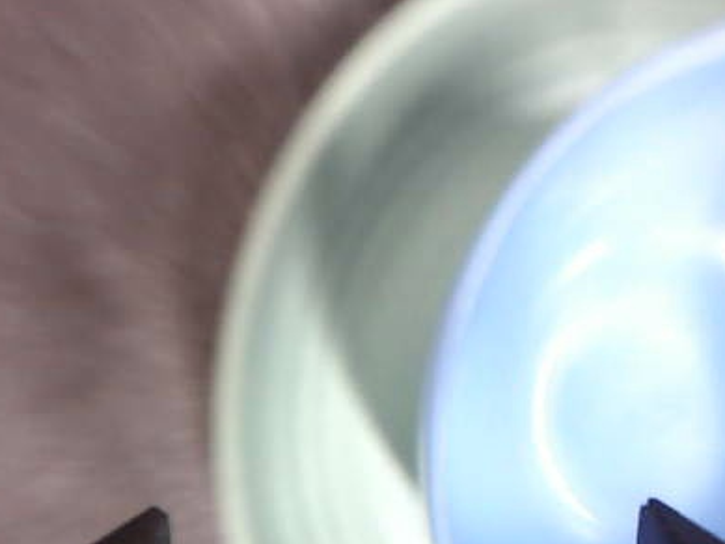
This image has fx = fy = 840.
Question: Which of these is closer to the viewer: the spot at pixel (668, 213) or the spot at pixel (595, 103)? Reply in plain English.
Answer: Closer: the spot at pixel (595, 103)

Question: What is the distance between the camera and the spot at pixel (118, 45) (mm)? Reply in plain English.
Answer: Approximately 170 mm.

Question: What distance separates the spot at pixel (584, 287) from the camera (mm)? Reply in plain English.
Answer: Close to 182 mm.

